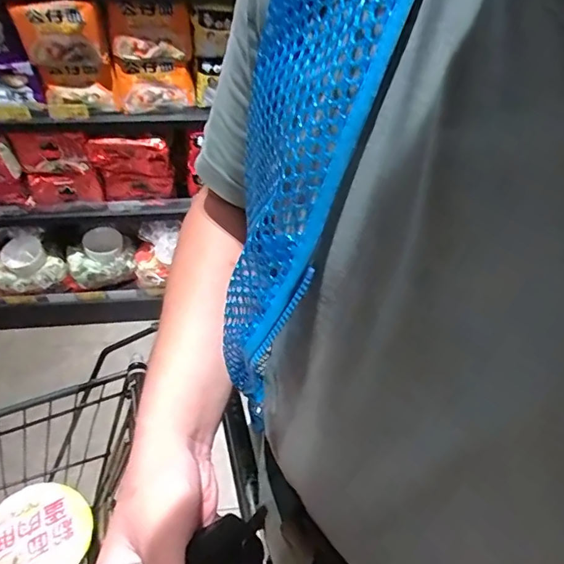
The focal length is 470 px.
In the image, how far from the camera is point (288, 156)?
22.7cm

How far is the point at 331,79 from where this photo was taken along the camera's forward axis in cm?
20.9

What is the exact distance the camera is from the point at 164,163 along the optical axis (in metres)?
1.24

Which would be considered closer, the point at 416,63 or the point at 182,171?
the point at 416,63

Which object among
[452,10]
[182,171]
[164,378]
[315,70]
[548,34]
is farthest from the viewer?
[182,171]

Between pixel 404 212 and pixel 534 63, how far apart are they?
6.9 centimetres

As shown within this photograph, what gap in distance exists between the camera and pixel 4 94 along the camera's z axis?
0.99 metres

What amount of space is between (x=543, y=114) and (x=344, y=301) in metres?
0.12

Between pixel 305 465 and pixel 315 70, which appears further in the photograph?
pixel 305 465

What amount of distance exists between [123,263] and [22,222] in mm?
315

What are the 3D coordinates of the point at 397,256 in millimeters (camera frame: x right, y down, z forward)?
(51, -11, 209)

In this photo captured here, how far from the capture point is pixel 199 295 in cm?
38.2

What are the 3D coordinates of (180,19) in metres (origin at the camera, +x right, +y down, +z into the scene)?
(-0.218, -0.565, 1.026)

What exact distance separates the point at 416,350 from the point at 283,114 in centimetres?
13.0

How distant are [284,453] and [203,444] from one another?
0.193 ft

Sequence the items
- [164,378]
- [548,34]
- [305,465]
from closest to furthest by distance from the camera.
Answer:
[548,34], [305,465], [164,378]

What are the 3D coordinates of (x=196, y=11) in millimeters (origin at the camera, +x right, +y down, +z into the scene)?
(-183, -579, 1021)

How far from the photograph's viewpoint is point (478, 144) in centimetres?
17.6

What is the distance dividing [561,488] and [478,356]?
5.8 centimetres

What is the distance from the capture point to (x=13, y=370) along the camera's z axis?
157.0 cm

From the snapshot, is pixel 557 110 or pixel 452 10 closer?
pixel 557 110

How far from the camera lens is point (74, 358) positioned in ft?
5.00

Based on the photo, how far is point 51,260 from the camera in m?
1.42
